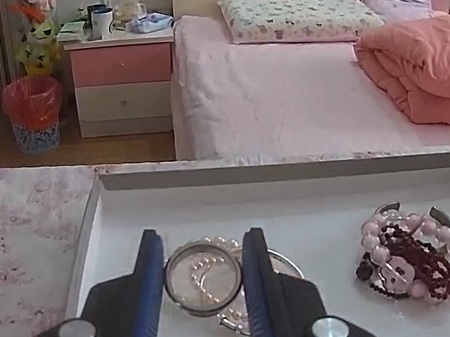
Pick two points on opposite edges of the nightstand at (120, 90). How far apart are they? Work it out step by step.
Physical span ≈ 46.4 cm
Edge pixels: (116, 31), (124, 134)
Span in the image = √((124 − 116)² + (134 − 31)²) = 103 px
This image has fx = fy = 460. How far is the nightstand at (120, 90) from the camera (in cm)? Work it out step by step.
Distance = focal length × physical span / span in the image = 460 × 46.4 / 103 = 207.2 cm
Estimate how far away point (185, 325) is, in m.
0.260
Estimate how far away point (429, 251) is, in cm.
27.6
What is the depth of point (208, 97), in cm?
135.3
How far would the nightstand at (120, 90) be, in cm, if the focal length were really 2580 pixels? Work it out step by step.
Distance = focal length × physical span / span in the image = 2580 × 46.4 / 103 = 1162.3 cm
